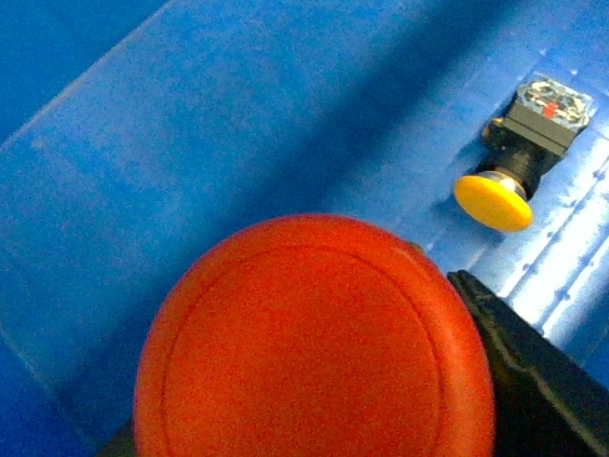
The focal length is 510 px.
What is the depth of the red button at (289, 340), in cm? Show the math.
Physical size ≈ 4.5 cm
Edge pixels: (146, 340), (481, 340)
Size in pixels = 481 - 146 = 335 px
Distance = focal length * physical size / size in pixels = 510 * 4.5 / 335 = 6.9 cm
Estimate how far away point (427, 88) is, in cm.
29.1
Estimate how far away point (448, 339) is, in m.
0.063
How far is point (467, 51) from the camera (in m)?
0.298
